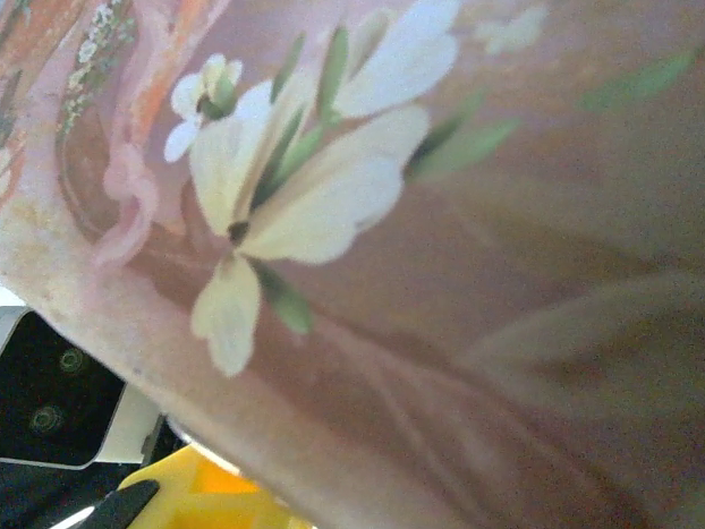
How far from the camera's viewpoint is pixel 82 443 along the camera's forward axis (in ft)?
0.447

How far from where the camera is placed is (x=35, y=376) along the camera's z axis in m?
0.127

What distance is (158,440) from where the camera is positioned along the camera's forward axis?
152 mm

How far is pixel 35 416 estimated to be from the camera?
0.126m

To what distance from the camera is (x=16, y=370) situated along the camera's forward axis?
12.3cm

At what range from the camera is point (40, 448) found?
12.8 cm

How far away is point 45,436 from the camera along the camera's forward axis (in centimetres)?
12.8

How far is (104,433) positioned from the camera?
5.56 inches
